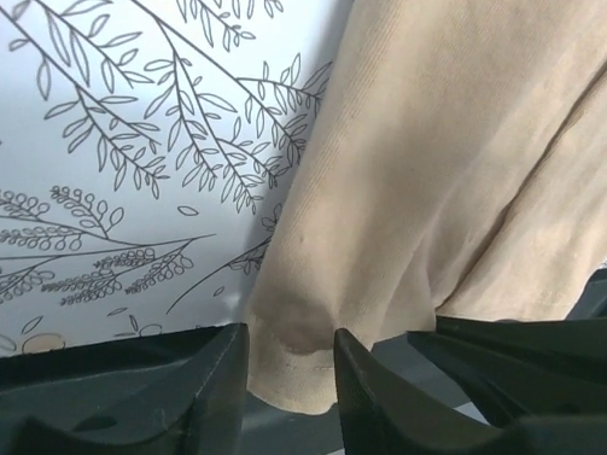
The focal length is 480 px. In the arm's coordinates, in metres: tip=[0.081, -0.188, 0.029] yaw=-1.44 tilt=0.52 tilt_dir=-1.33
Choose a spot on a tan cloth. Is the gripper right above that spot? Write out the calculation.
Tan cloth: pixel (500, 132)
Going straight down, the gripper lands at: (283, 331)
Offset right in the image ≈ 0.079 m
Offset up in the image ≈ 0.045 m
Image right, in the arm's axes = (cos(yaw), sin(yaw)) = (cos(-1.44), sin(-1.44)) = (0.130, -0.991)
Image up, in the arm's axes = (-sin(yaw), cos(yaw)) = (0.991, 0.130)
Move = offset right × image right + offset up × image up = 0.079 × (0.130, -0.991) + 0.045 × (0.991, 0.130) = (0.055, -0.072) m
New position = tip + move = (0.081, -0.188) + (0.055, -0.072) = (0.136, -0.260) m
Length of the move = √(0.055² + (-0.072)²) = 0.091 m
Lined up (within 0.02 m)? 0.091 ≥ 0.02, so no
